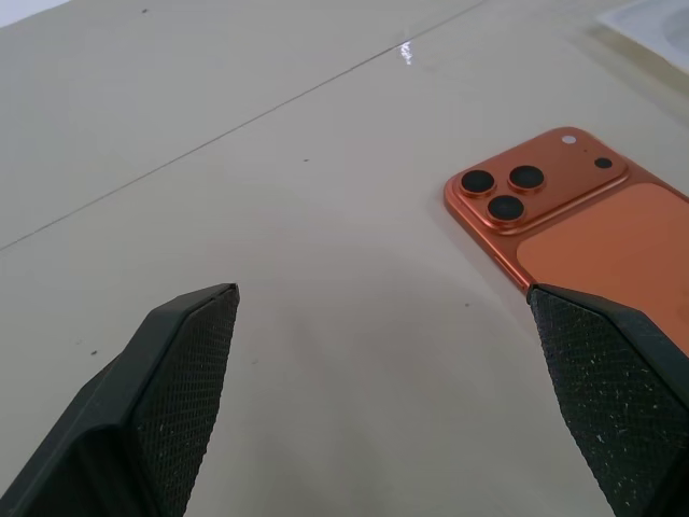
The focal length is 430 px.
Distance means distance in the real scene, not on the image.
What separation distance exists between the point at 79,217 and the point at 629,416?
259mm

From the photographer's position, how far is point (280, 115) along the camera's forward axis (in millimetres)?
259

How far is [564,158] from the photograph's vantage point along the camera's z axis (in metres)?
0.187

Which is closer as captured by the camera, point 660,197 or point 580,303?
point 580,303

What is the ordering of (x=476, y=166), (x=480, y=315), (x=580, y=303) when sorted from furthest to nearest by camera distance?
(x=476, y=166)
(x=480, y=315)
(x=580, y=303)

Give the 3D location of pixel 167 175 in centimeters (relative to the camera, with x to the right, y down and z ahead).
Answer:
(-10.1, -4.9, 24.3)

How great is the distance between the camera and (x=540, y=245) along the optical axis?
163 millimetres

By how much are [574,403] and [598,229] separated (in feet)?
0.339

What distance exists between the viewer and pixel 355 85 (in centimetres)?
26.7

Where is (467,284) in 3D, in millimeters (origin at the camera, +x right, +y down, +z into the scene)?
(49, 9, 166)

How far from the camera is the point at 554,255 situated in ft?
0.521

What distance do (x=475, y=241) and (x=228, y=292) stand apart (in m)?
0.117

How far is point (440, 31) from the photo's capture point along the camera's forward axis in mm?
290

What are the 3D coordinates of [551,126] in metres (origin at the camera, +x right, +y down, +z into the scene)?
(0.106, -0.069, 0.215)

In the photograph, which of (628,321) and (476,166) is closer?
(628,321)

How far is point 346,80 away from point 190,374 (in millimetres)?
243

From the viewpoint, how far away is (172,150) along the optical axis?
0.257 metres

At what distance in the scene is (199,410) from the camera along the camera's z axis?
76 mm

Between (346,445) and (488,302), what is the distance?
0.256 ft

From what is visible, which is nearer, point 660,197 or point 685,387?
point 685,387

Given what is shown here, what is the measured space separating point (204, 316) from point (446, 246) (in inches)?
4.83

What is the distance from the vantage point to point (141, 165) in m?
0.253

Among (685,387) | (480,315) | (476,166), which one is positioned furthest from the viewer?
(476,166)
